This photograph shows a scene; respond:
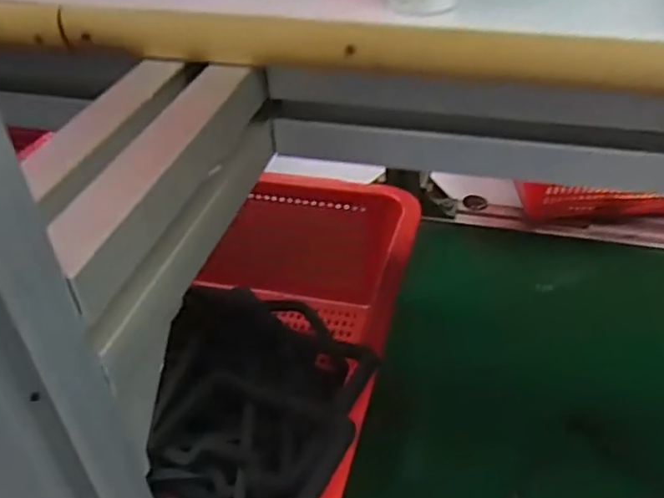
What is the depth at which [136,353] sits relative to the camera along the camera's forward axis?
0.17 metres

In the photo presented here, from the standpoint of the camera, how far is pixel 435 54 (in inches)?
7.75

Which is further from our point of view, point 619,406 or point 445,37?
point 619,406

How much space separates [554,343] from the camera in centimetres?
83.5

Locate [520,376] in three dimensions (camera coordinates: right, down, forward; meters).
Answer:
(0.243, 0.164, 0.849)

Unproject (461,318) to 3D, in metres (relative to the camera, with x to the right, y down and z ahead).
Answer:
(0.175, 0.094, 0.892)

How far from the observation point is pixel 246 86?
0.22m

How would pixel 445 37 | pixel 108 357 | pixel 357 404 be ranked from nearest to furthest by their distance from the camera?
pixel 108 357
pixel 445 37
pixel 357 404

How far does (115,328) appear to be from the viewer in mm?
162

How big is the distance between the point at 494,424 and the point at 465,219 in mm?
292

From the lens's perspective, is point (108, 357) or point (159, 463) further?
point (159, 463)

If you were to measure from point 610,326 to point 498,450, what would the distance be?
21.1 cm

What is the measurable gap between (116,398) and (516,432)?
29.50 inches

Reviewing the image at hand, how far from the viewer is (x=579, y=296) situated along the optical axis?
826 mm

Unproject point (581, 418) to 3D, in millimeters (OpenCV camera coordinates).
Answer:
(307, 207, 808)

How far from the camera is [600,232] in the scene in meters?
0.71

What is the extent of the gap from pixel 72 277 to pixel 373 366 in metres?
0.30

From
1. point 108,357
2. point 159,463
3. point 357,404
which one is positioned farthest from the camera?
point 159,463

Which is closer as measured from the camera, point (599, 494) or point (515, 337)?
point (599, 494)

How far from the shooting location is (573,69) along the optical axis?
190 millimetres

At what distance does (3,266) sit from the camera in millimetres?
123

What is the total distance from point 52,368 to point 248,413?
0.33m

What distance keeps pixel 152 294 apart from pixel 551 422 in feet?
2.45
